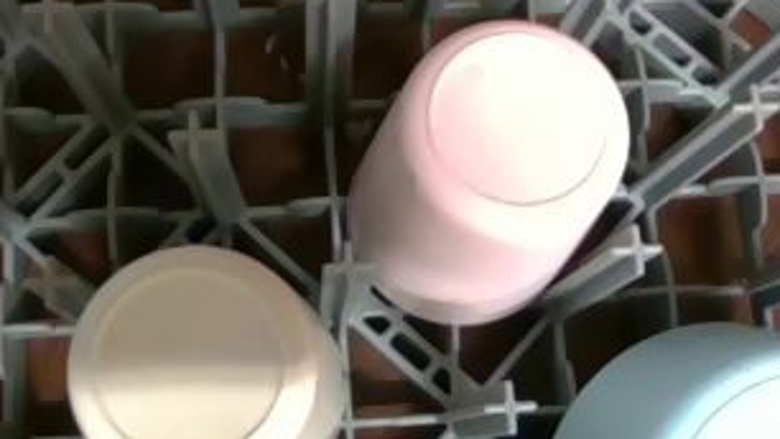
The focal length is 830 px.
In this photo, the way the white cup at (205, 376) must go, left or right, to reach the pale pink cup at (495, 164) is right.
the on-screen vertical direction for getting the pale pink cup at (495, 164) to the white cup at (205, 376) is down
